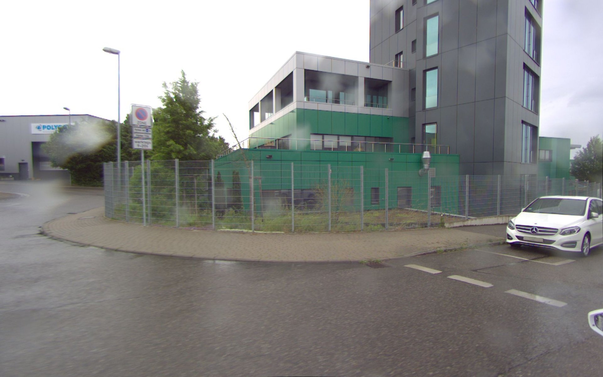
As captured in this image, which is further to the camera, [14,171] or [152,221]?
[14,171]

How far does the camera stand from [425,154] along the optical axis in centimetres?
2125

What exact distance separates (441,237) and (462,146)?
52.2ft

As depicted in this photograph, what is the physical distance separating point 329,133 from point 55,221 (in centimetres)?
1912

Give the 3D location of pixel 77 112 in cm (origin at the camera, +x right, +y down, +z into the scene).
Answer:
(-2897, -957, 3952)

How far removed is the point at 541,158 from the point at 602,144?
6.26 metres

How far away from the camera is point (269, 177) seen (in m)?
17.8

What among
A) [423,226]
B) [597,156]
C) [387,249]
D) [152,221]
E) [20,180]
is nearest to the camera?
[387,249]

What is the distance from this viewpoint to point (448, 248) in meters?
8.26

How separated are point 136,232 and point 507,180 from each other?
1625 cm

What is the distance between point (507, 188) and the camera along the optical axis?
15.1 m

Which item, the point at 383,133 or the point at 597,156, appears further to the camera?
the point at 597,156

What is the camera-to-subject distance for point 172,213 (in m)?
12.0

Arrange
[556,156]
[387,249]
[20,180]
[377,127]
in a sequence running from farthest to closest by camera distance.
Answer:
1. [556,156]
2. [20,180]
3. [377,127]
4. [387,249]

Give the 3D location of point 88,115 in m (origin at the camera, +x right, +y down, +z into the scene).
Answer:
(-27.62, -9.27, 39.73)

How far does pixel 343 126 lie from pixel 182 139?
51.5 ft

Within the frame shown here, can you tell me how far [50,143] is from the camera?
31.7 meters

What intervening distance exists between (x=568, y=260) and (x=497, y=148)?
640 inches

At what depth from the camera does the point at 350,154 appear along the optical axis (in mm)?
19765

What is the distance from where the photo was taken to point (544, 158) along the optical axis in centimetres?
4296

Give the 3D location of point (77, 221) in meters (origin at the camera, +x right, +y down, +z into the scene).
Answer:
(-7.79, 1.02, 10.62)

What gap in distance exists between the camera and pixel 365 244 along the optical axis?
827 cm
